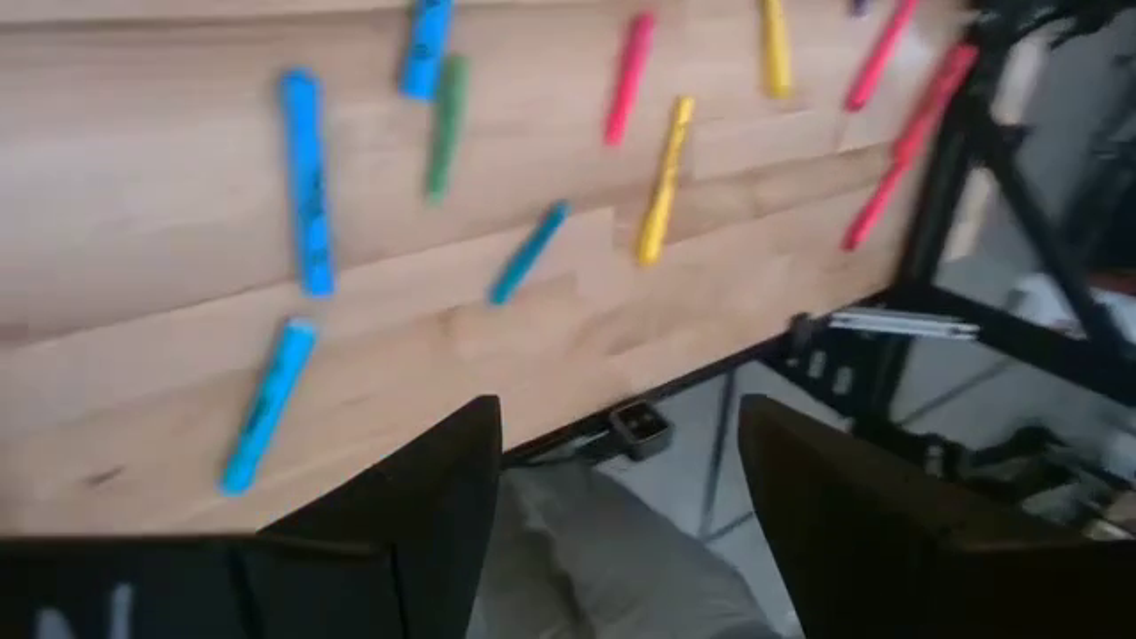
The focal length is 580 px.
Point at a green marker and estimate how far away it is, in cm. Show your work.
Pixel: (455, 73)
Edges: (439, 201), (457, 55)
Size in the image = √((457 - 439)² + (201 - 55)²) = 147 px
True size ≈ 8.6 cm
Distance = focal length × true size / size in the image = 580 × 8.6 / 147 = 33.9 cm
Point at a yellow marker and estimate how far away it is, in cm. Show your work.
Pixel: (652, 236)
Edges: (645, 265), (687, 97)
Size in the image = √((687 - 645)² + (265 - 97)²) = 173 px
True size ≈ 13.2 cm
Distance = focal length × true size / size in the image = 580 × 13.2 / 173 = 44.3 cm
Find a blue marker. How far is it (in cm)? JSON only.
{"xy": [297, 338], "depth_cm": 34.4}
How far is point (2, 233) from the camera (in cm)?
26.2
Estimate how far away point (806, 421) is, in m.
0.091
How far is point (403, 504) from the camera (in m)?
0.064
